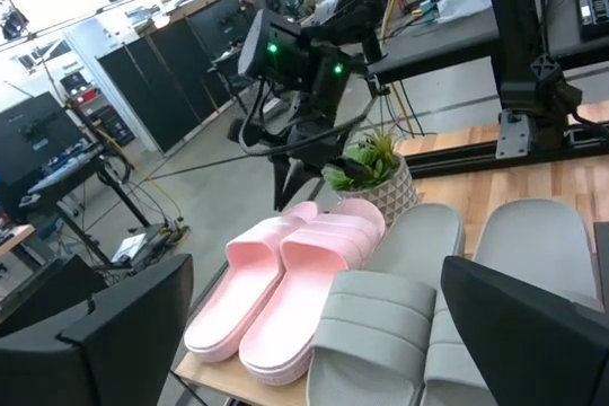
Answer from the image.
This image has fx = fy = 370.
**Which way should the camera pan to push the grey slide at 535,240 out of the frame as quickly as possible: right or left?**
Left

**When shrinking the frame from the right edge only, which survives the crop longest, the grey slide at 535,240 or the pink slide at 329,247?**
The pink slide

